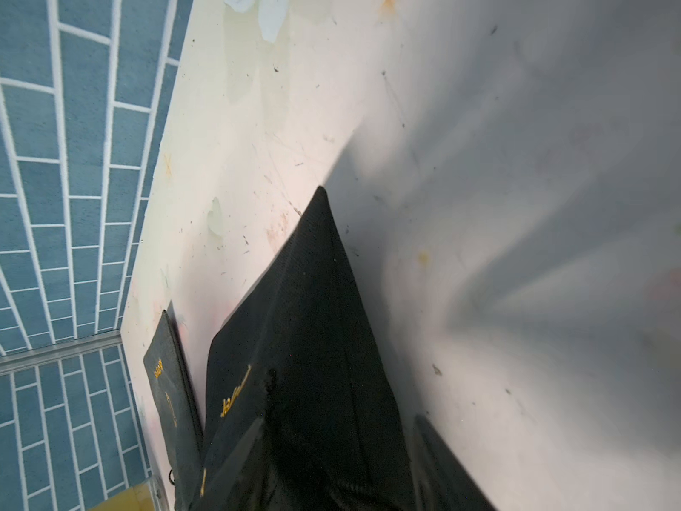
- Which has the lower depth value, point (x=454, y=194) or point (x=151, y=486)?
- point (x=454, y=194)
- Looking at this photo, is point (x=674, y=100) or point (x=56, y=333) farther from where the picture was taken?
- point (x=56, y=333)
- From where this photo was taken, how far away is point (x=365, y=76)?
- 5.5 inches
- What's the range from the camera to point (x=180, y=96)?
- 11.7 inches
